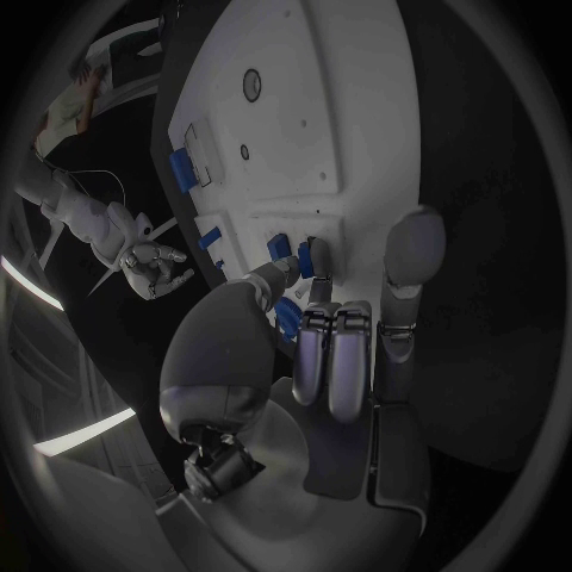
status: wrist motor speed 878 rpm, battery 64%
**What's the camera depth reading for point (231, 204)?**
About 21.3 centimetres from the camera.

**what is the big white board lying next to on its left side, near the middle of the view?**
another robot arm and hand

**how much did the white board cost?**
can't tell from a photo

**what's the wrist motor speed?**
878 rpm

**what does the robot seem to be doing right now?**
handling small blue parts on a white board

**The small blue peg @ (277, 249) and point (347, 169): which of them is farther from the lens?**
The farther one is the small blue peg @ (277, 249).

**Figure out whether point (188, 142) or point (209, 235) is nearer the camera.**
That's point (188, 142).

